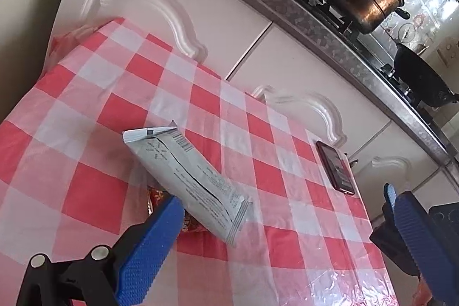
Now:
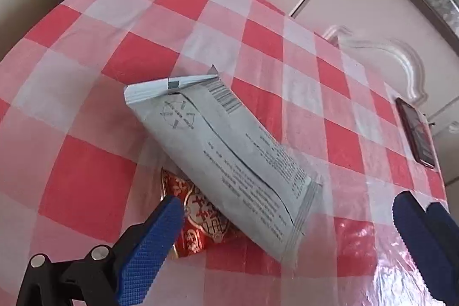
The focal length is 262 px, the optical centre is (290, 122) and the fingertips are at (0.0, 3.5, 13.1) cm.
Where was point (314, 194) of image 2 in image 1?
[246, 207]
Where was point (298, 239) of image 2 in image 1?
[237, 233]
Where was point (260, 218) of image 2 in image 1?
[210, 214]
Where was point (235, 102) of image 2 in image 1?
[189, 145]
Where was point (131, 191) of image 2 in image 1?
[126, 201]
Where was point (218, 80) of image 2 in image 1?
[177, 131]
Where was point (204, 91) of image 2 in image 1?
[170, 137]
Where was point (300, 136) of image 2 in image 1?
[234, 171]
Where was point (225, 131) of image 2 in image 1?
[185, 162]
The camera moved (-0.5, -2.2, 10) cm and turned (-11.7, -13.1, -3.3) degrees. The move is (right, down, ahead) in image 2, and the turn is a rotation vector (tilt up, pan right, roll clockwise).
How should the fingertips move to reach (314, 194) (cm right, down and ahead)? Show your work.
Match in image 1: (246, 207)
Lens distortion: too large to triangulate
Depth ~ 21.3 cm
Right of the camera ~ 2.0 cm
Down from the camera ~ 6.0 cm
Offset = (right, down, depth) - fingertips = (2.0, 6.0, 21.3) - (0.0, 3.5, 13.1) = (2.0, 2.5, 8.2) cm
Would closing now pinch that exact spot? no
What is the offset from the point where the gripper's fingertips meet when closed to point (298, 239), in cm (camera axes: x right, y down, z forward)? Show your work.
Match in image 1: (237, 233)
Lens distortion: large, but it has little effect on this depth
Without the rotation = (237, 233) rotated by (11.7, 13.1, 3.3) degrees = (295, 171)
Parallax in y = 171 - 239 = -68 px
Pixels from centre = 171 - 122 = 49 px
Depth = (focal length * move down - pixels from centre * move ahead) / parallax = (262 * (-2.2) - 49 * 10) / (-68) = (-576.4 - 490) / (-68) = -1066.4 / (-68) = 15.7 cm
Right of the camera ~ 0.5 cm
Down from the camera ~ 7.5 cm
Offset = (right, down, depth) - fingertips = (0.5, 7.5, 15.7) - (0.0, 3.5, 13.1) = (0.5, 4.0, 2.6) cm
Would closing now pinch that exact spot? no
